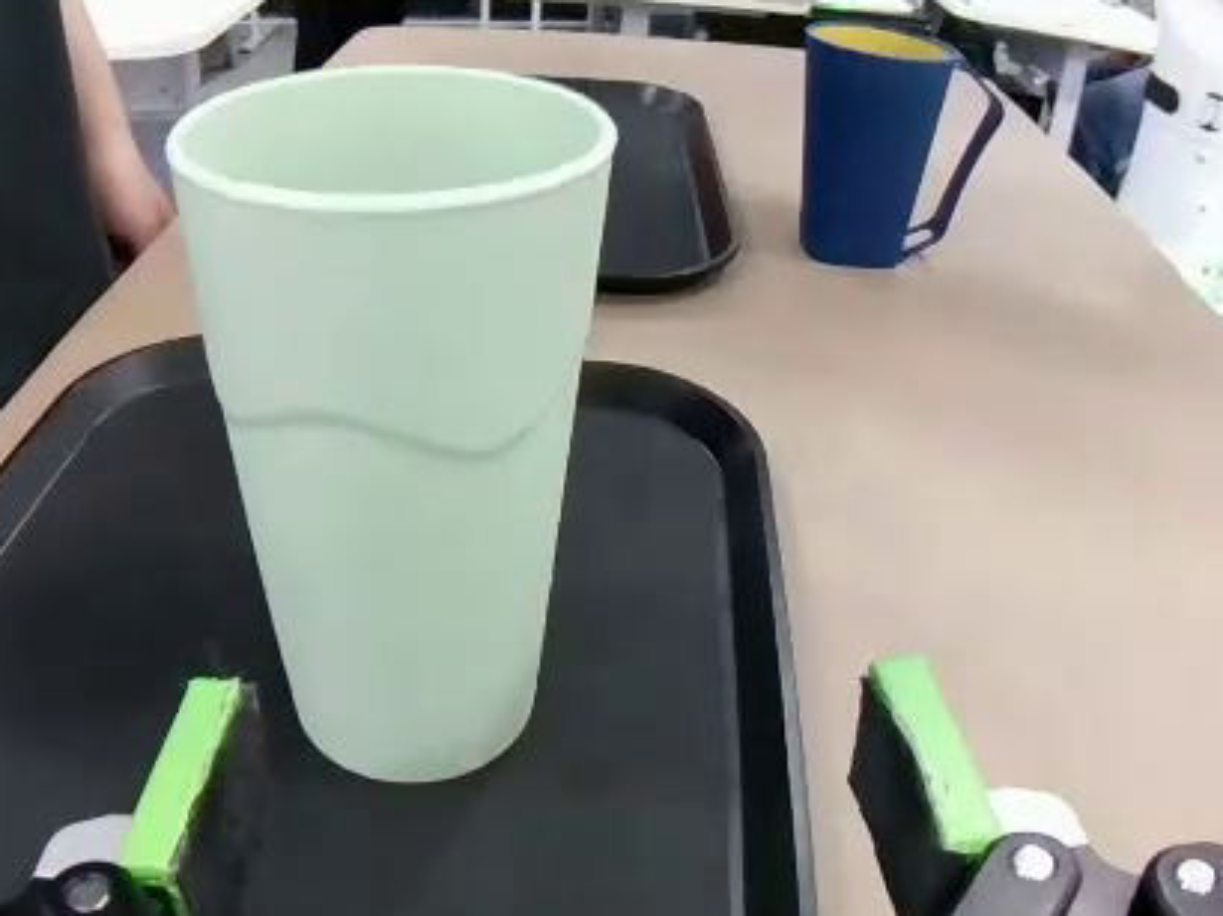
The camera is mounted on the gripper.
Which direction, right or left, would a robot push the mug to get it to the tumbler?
Left

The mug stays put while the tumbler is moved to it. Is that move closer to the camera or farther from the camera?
Farther

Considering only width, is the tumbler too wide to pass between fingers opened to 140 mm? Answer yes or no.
No

